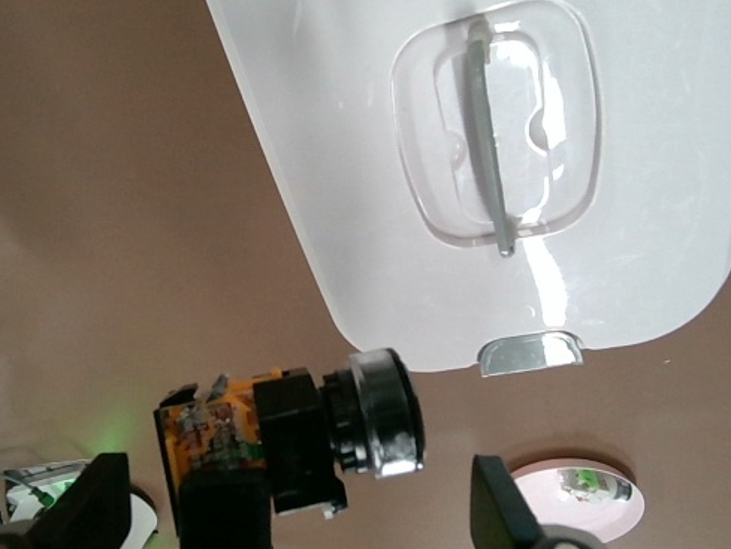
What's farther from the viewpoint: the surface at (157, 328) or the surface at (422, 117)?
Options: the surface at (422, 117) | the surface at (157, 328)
the surface at (157, 328)
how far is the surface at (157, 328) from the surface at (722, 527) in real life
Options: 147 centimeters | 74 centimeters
74 centimeters
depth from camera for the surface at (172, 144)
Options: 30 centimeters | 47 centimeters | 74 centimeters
47 centimeters
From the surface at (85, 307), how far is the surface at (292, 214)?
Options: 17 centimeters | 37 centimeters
37 centimeters
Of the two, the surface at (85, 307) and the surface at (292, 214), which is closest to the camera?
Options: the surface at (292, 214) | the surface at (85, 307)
the surface at (292, 214)
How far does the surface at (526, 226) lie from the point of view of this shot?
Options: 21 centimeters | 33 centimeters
33 centimeters
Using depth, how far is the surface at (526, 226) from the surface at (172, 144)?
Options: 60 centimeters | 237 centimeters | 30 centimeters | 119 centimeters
30 centimeters
